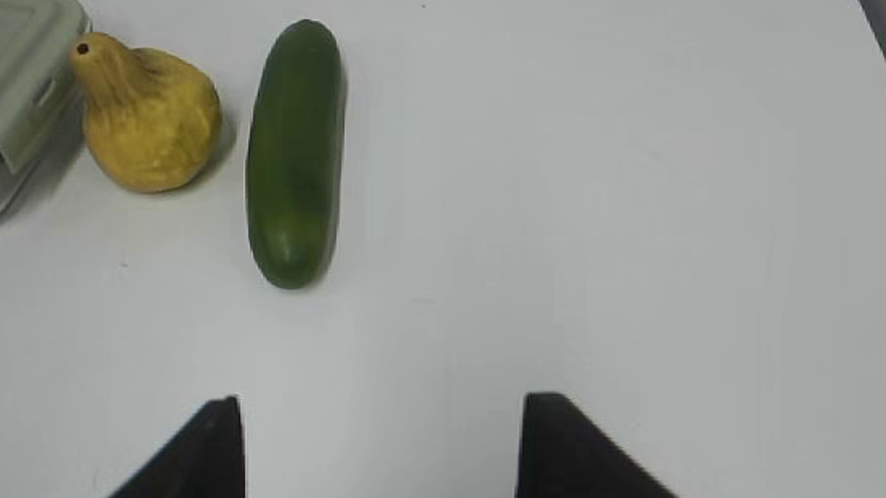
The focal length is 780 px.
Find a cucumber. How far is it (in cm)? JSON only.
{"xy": [293, 162], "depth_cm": 38.3}
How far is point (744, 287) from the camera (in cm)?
39.4
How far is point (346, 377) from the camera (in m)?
0.363
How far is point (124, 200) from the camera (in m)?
0.416
